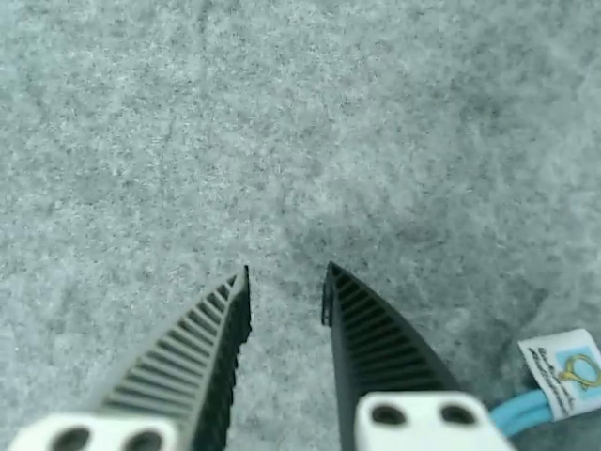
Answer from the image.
The distance between the lens and the spot at pixel x=528, y=238 is fifteen centimetres.
Comparing the spot at pixel x=246, y=52 and the spot at pixel x=130, y=431, the smaller distance from the camera belongs to the spot at pixel x=130, y=431.
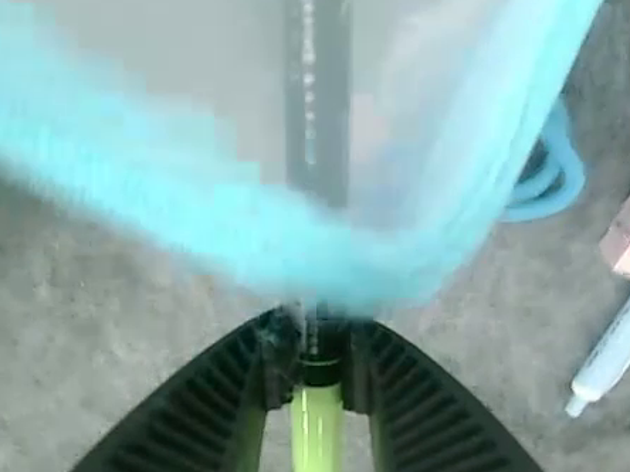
The distance between the lens and the spot at pixel x=56, y=305 is twenty-three centimetres.
Comparing the spot at pixel x=23, y=254 and the spot at pixel x=170, y=401, the smaller distance from the camera belongs to the spot at pixel x=170, y=401.
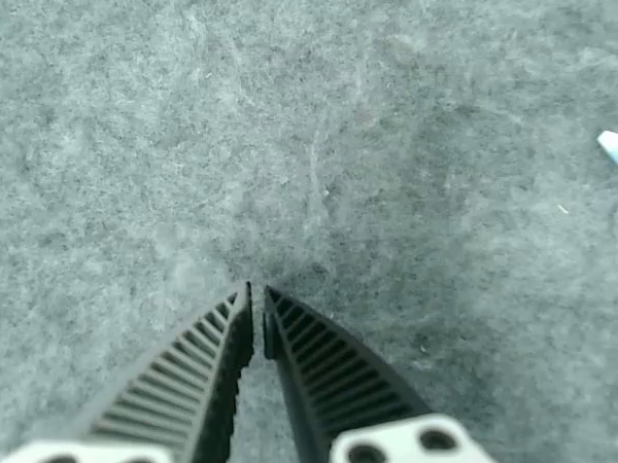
The distance between the lens and the spot at pixel x=604, y=418 is thirteen centimetres.
Comparing the spot at pixel x=301, y=230 and the spot at pixel x=80, y=443, the smaller distance from the camera belongs to the spot at pixel x=80, y=443.
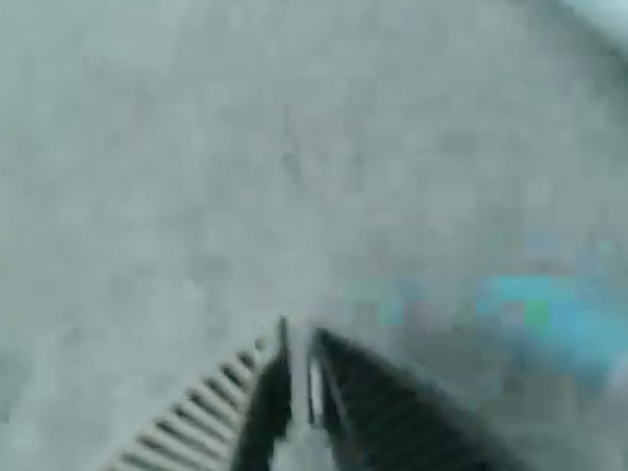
The distance between the lens and the spot at pixel x=89, y=100 is twenty-six centimetres.
Comparing the spot at pixel x=493, y=91 and the spot at pixel x=349, y=326, the smaller distance from the camera belongs to the spot at pixel x=349, y=326.
